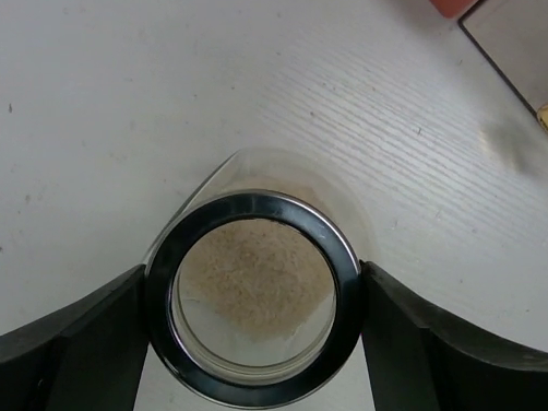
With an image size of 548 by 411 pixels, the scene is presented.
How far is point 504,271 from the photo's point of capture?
0.241m

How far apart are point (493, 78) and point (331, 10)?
98 millimetres

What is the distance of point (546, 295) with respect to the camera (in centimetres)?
24.2

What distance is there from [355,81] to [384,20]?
0.037 metres

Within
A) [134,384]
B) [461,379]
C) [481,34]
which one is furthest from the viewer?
[481,34]

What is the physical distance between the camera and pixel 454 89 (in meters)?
0.240

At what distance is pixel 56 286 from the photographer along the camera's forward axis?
23.3 centimetres

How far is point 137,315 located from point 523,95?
225 millimetres

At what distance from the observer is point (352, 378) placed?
23.8 centimetres

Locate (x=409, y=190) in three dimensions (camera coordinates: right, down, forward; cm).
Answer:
(7.5, -0.8, 23.9)

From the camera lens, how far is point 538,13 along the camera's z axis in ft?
0.633

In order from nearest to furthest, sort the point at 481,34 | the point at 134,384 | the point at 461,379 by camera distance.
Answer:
the point at 461,379 → the point at 134,384 → the point at 481,34

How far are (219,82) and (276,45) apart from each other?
1.45 inches

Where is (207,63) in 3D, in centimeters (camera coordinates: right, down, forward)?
(-3.6, -7.7, 23.5)

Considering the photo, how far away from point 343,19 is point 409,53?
0.041 meters

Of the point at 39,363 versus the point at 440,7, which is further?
the point at 440,7

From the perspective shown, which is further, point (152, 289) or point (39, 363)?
point (152, 289)

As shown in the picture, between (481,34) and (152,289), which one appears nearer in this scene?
(152,289)

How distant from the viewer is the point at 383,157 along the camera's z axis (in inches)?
9.40

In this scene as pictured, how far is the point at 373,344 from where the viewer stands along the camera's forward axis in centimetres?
12.4

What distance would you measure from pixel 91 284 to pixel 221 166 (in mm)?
96

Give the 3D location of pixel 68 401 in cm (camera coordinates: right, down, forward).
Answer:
(-4.1, 3.9, 8.3)

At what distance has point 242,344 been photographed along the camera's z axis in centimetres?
22.2
